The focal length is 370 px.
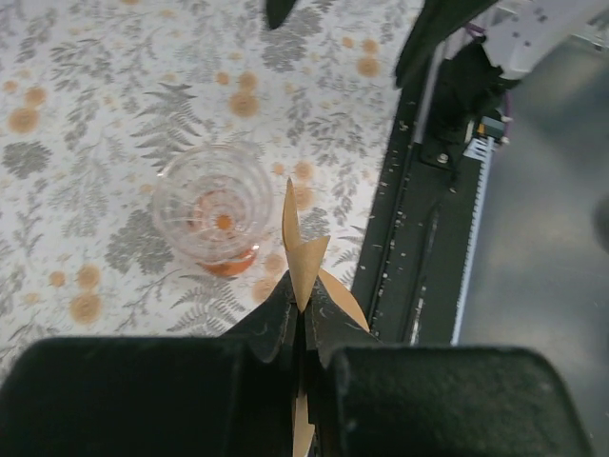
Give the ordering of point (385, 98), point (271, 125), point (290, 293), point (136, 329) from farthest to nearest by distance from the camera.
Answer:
point (385, 98)
point (271, 125)
point (136, 329)
point (290, 293)

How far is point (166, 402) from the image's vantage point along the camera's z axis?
0.03 meters

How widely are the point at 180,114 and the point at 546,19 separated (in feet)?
1.59

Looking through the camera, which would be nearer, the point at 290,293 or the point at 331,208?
the point at 290,293

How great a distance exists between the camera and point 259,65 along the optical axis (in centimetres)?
59.5

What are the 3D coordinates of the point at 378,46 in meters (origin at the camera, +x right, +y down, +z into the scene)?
(0.124, -0.319, 0.633)

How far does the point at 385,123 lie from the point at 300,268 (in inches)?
21.09

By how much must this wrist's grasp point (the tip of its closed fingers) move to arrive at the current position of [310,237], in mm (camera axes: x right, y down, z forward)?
(9, -11, 394)

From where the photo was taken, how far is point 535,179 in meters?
0.61

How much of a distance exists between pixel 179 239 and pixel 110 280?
0.760 feet

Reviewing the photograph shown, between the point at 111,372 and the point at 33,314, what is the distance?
1.843 feet

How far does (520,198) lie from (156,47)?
0.63 meters

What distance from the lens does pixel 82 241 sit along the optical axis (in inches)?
19.74

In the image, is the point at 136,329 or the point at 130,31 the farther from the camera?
the point at 130,31

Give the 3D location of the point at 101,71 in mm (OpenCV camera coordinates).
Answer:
(-311, -243, 558)

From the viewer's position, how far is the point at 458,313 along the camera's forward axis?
1.786 ft

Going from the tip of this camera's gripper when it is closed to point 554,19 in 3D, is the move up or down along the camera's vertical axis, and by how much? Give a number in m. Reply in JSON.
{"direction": "up", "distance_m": 0.252}

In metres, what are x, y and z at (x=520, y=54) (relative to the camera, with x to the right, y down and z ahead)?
(0.257, -0.212, 0.439)

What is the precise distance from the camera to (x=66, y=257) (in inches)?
19.45

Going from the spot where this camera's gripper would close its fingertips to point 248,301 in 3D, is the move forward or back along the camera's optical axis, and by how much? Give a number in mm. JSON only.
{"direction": "forward", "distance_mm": 363}

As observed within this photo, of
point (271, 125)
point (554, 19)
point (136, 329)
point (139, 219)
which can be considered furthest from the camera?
point (271, 125)

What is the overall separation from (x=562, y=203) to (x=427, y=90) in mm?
291

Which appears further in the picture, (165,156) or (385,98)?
(385,98)

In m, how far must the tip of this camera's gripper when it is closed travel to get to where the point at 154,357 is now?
0.12

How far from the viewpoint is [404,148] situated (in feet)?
1.97

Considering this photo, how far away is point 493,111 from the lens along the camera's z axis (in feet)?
2.05

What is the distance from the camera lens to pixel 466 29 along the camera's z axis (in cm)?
62.8
